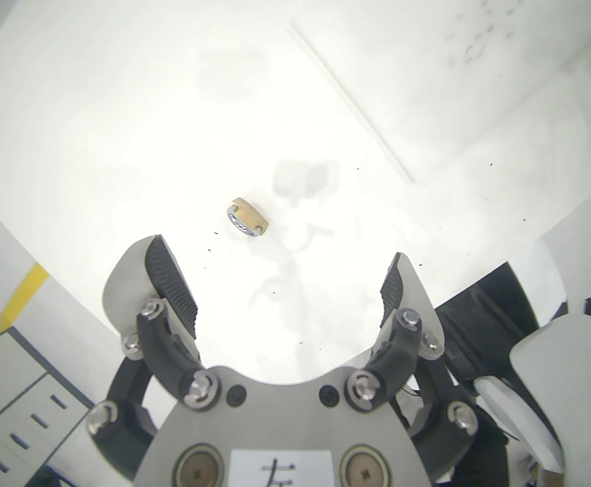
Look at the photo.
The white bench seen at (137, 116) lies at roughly 21.8 centimetres from the camera.
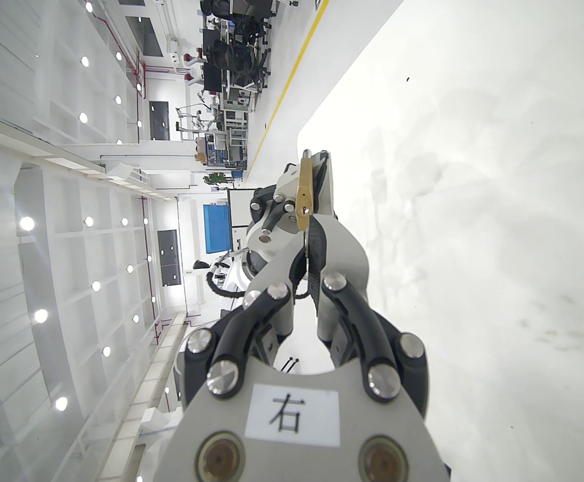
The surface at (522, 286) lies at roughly 17.5 centimetres from the camera.
